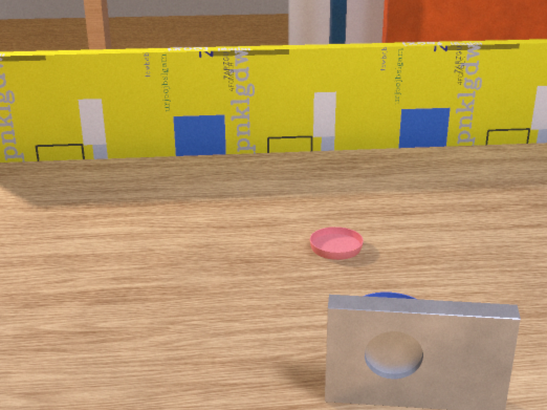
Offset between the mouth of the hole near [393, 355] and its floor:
0.3 inches
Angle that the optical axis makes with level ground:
26 deg
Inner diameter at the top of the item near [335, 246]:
2.4 inches
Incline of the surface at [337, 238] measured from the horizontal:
2 deg
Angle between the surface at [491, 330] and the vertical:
0 deg
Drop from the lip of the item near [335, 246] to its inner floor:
0.3 inches
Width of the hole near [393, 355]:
2.0 inches
